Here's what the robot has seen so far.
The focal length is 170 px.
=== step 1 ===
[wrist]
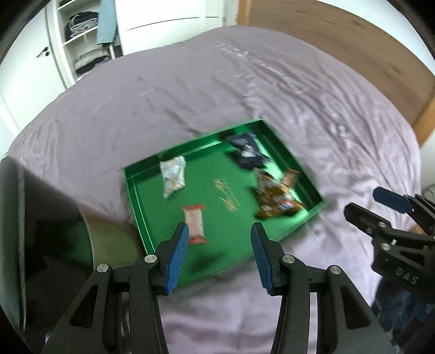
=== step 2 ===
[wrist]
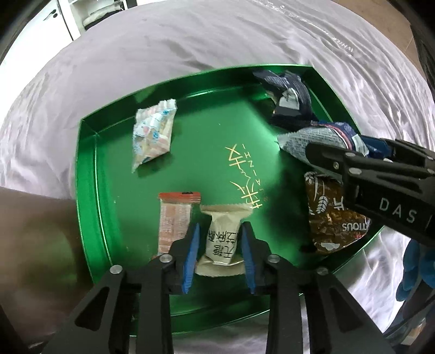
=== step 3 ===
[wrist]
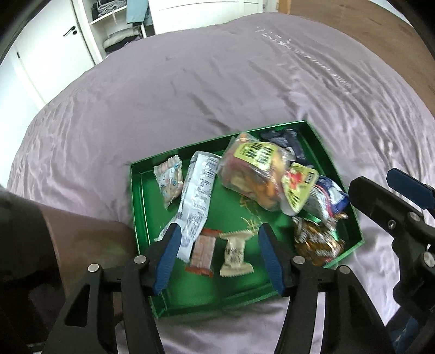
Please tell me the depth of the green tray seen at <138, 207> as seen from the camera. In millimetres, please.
214
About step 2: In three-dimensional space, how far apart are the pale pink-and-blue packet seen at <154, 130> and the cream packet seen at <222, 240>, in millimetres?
101
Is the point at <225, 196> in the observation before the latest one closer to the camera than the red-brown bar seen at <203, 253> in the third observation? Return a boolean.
true
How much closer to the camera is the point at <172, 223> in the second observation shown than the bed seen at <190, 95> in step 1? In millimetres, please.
270
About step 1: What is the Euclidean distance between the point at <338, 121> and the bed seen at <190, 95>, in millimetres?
417
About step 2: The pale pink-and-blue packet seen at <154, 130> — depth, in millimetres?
128
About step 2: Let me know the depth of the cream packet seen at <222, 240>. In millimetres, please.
109
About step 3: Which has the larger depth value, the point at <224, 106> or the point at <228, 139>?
point at <224, 106>
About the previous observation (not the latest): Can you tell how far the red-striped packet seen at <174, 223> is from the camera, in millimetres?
117
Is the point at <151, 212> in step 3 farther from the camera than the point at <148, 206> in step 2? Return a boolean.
true
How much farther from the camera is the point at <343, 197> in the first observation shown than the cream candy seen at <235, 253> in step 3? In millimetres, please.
83
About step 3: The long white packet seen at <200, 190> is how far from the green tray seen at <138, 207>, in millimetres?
91
